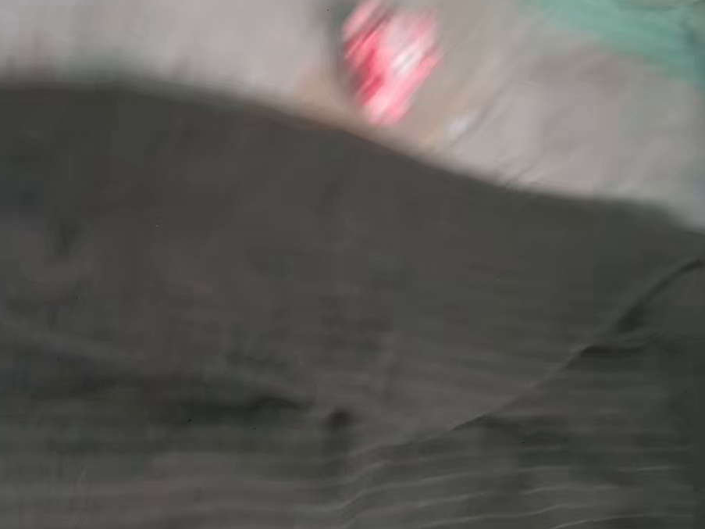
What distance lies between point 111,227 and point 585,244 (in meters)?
0.369

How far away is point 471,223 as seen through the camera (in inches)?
16.49

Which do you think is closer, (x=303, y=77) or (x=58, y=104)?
(x=58, y=104)

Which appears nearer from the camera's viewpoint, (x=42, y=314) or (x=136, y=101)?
(x=42, y=314)

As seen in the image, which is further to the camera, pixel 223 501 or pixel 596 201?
pixel 596 201

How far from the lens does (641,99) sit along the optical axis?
1.857 ft

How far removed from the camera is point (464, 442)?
0.372m

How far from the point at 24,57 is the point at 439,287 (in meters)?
0.294

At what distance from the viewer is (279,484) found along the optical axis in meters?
0.293

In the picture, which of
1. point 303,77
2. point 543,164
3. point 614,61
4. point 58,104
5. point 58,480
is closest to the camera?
point 58,480

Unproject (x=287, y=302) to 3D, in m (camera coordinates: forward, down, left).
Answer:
(0.319, 0.021, 0.040)

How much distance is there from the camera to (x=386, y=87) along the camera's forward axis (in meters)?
0.356

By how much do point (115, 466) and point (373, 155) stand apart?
25.0 cm

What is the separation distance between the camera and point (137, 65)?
293 mm

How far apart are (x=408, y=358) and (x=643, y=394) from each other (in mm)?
214

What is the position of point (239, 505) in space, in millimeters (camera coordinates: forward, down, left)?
(277, 123, 61)

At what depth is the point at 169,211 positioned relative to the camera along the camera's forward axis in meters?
0.286

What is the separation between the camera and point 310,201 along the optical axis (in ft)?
1.125

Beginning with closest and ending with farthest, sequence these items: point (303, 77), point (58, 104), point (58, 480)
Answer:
1. point (58, 480)
2. point (58, 104)
3. point (303, 77)

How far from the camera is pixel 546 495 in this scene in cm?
40.3

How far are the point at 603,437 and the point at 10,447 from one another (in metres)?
0.404

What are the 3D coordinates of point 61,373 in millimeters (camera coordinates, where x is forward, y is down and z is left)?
(234, 52, 144)

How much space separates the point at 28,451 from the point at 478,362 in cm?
29.1
